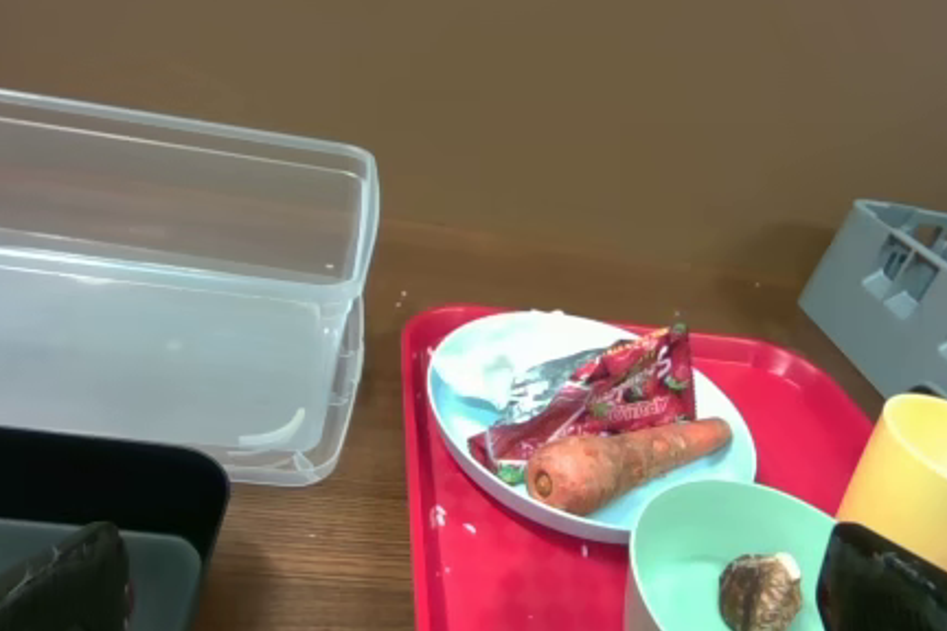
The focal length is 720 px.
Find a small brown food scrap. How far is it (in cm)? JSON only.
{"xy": [759, 581], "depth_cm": 29.0}
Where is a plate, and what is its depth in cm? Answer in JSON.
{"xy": [564, 331], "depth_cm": 45.7}
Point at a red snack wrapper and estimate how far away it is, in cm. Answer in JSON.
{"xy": [628, 393], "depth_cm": 37.7}
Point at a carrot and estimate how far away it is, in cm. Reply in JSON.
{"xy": [584, 469], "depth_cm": 31.9}
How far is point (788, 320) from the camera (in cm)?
59.9
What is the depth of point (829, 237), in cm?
67.0
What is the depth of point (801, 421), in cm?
46.3
